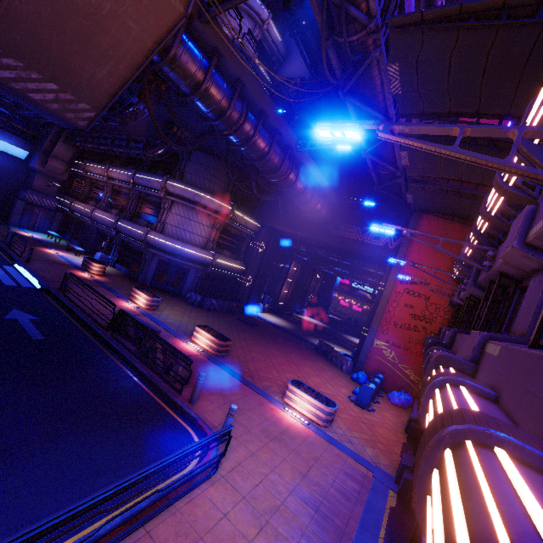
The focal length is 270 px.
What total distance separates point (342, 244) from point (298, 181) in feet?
25.7

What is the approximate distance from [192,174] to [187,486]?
2196cm

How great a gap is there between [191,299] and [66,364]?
46.6 feet

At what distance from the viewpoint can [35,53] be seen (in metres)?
7.04

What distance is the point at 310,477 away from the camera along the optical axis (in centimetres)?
779

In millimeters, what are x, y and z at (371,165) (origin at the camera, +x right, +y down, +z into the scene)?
(6707, -7106, 18266)

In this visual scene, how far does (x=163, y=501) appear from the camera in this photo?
5.55m

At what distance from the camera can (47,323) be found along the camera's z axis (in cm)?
1134

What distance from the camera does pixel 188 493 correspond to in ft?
19.4

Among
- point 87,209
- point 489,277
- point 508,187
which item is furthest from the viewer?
point 87,209

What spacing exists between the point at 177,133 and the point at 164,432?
62.9ft

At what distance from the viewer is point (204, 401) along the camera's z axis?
9.58 metres

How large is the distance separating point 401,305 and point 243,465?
15.3 metres

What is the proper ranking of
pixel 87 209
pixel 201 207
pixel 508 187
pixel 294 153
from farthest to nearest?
pixel 87 209
pixel 201 207
pixel 294 153
pixel 508 187

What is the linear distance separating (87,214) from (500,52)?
107 ft

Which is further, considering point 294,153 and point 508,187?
point 294,153

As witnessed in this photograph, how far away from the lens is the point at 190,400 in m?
9.16

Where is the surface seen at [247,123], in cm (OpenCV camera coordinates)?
(-115, -705, 1292)

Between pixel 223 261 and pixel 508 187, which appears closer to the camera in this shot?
pixel 508 187

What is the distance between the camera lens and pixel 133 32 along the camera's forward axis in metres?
7.30

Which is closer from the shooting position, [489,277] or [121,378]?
[489,277]

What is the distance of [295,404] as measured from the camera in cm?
1138

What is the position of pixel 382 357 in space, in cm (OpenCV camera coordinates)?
(765, 595, 1875)
